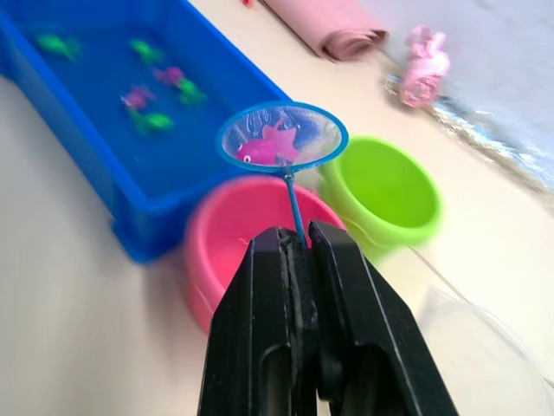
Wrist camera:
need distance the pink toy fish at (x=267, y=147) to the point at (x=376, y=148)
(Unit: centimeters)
Approximately 16.6 cm.

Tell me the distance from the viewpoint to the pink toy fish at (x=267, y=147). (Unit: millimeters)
Approximately 200 mm.

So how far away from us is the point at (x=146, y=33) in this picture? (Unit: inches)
Approximately 16.0 in.

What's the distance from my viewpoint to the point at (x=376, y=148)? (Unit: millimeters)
Approximately 329 mm.

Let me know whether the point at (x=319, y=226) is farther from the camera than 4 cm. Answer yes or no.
Yes.

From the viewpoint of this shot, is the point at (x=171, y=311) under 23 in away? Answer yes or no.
Yes.

